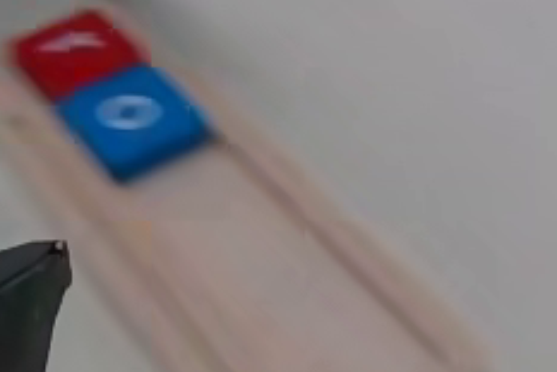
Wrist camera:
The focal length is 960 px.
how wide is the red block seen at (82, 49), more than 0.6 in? Yes.
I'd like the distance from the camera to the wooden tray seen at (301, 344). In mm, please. 219 mm.
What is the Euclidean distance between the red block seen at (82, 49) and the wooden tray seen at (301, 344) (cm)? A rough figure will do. 11 cm.
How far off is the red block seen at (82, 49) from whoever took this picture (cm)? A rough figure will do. 27 cm.
